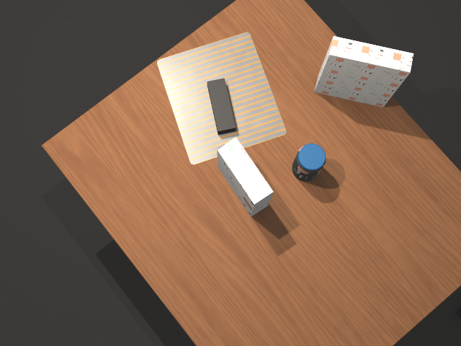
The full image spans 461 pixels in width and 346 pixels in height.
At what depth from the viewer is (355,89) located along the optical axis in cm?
174.8

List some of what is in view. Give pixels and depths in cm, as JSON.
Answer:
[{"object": "jar", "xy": [308, 162], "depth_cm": 164.4}, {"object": "box", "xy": [243, 176], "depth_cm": 156.2}]

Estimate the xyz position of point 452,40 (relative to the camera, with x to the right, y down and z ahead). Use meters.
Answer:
(0.959, -0.574, 2.642)

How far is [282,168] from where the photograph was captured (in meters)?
1.791

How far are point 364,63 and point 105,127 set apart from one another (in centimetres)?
76.9

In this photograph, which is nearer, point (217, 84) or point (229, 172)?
point (229, 172)

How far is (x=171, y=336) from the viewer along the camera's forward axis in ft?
7.786

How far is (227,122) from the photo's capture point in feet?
5.841

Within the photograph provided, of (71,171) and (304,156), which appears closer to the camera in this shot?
(304,156)

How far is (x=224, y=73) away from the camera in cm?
185.2

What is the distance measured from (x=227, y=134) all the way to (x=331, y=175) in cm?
32.7

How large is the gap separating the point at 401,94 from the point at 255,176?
1268mm

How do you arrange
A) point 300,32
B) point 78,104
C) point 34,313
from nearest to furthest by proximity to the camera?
point 300,32 → point 34,313 → point 78,104

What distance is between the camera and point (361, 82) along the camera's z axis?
5.544 ft

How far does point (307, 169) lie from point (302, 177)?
0.100 metres

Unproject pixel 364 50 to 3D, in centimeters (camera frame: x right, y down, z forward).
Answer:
(34.2, -31.3, 156.8)

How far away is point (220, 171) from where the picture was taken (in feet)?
5.834

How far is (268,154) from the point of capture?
179.9 cm
